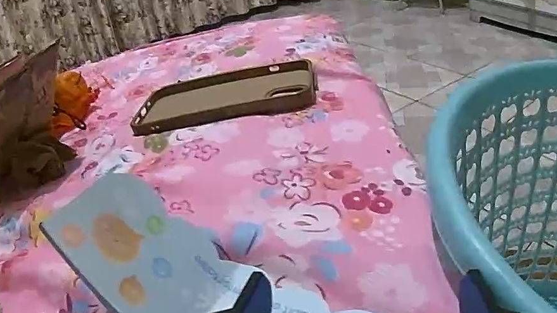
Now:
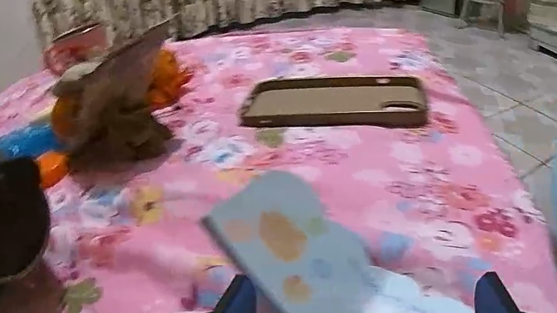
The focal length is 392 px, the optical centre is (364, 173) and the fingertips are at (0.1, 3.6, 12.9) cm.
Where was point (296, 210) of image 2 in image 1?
[134, 210]
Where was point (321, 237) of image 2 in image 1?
[162, 235]
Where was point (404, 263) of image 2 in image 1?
[255, 254]
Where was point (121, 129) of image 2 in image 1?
[22, 157]
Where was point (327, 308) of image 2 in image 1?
[166, 308]
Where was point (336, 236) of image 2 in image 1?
[180, 232]
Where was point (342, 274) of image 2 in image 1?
[186, 271]
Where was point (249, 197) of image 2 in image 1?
[85, 202]
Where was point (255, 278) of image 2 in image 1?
[89, 284]
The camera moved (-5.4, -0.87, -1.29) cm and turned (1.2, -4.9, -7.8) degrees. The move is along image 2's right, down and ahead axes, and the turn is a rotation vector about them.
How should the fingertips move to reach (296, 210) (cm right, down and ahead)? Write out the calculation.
Match in image 1: (134, 210)
Lens distortion: too large to triangulate
Depth ≈ 15.3 cm
Right of the camera = (x − centre x) × depth ÷ focal length = (296 − 364) × 15.3 ÷ 392 = -2.7 cm
Down from the camera = (y − centre y) × depth ÷ focal length = (210 − 173) × 15.3 ÷ 392 = 1.4 cm
Offset = (right, down, depth) − fingertips = (-2.7, 1.4, 15.3) − (0.1, 3.6, 12.9) = (-2.8, -2.2, 2.4) cm
Between the fingers? no
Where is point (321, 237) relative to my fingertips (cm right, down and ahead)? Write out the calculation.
Match in image 1: (162, 235)
Lens distortion: too large to triangulate
Depth ≈ 15.6 cm
Right of the camera = (x − centre x) × depth ÷ focal length = (321 − 364) × 15.6 ÷ 392 = -1.7 cm
Down from the camera = (y − centre y) × depth ÷ focal length = (237 − 173) × 15.6 ÷ 392 = 2.5 cm
Offset = (right, down, depth) − fingertips = (-1.7, 2.5, 15.6) − (0.1, 3.6, 12.9) = (-1.8, -1.1, 2.7) cm
Between the fingers? no
